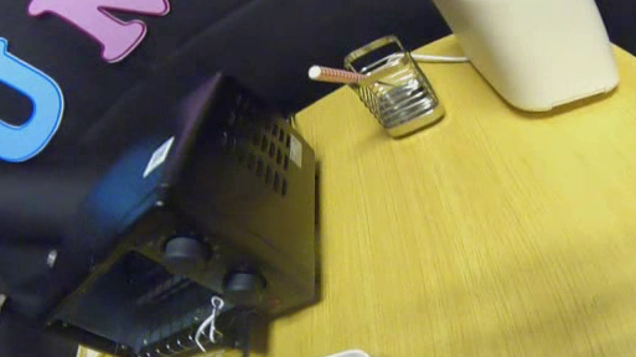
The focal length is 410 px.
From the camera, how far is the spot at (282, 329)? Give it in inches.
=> I'd say 14.8 inches.
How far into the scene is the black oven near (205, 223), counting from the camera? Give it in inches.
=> I'd estimate 11.3 inches.
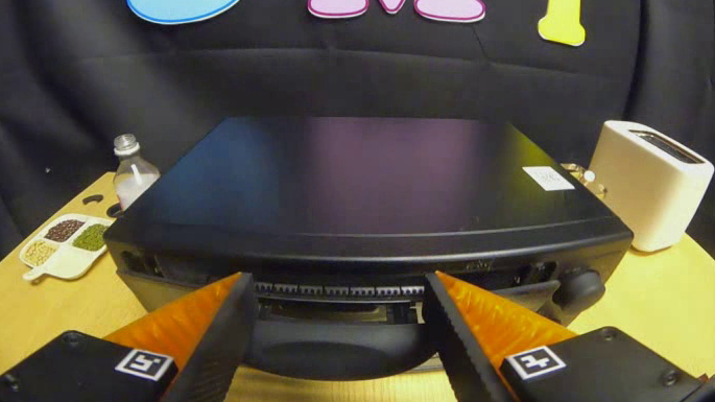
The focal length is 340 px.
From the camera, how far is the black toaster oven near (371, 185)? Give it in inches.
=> I'd say 8.7 inches.
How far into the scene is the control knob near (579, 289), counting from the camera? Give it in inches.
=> I'd estimate 6.9 inches.
